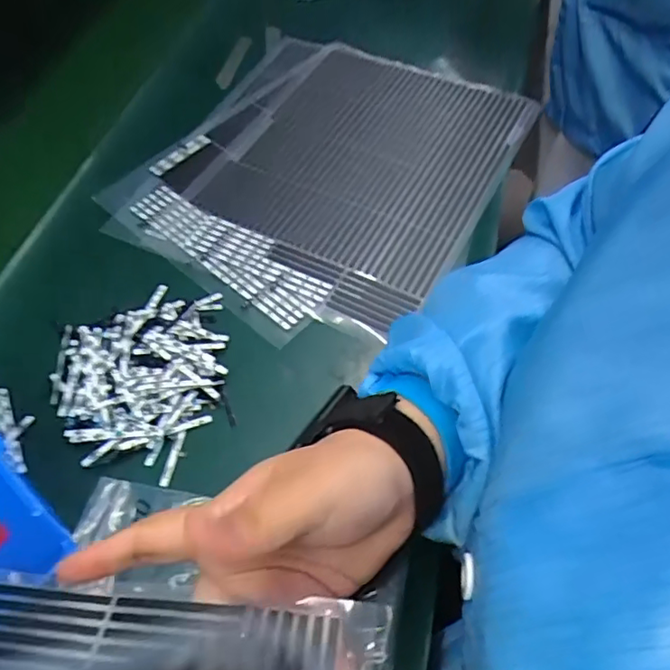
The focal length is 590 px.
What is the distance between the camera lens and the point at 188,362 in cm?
39.3

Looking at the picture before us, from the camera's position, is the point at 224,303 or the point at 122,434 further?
the point at 224,303

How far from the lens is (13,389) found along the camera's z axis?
15.79 inches

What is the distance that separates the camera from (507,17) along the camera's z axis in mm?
735

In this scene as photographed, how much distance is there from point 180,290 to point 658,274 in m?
0.32

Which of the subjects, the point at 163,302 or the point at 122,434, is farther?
the point at 163,302

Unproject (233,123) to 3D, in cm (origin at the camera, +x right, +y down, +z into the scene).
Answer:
(-9.8, -20.5, 56.7)

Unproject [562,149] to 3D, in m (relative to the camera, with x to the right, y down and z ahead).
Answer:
(0.377, -0.308, 0.973)

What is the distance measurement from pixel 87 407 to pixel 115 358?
0.04 meters

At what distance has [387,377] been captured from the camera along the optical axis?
317 millimetres

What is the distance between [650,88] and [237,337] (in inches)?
26.31

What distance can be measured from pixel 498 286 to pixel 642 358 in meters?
0.14

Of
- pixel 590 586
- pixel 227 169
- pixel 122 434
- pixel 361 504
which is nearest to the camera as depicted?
pixel 590 586

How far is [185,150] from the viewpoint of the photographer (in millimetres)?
532

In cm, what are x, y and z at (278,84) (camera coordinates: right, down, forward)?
(-5.9, -26.3, 61.4)

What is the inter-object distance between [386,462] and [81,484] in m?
0.21

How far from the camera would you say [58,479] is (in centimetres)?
36.3

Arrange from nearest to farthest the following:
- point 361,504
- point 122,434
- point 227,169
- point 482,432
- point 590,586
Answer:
1. point 590,586
2. point 361,504
3. point 482,432
4. point 122,434
5. point 227,169

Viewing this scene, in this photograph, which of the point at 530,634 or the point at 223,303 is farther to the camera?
the point at 223,303

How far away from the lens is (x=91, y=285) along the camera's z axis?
0.44 meters

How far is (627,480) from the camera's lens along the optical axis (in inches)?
7.84

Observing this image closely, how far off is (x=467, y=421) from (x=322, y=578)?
3.94 inches

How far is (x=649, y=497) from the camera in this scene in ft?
0.63
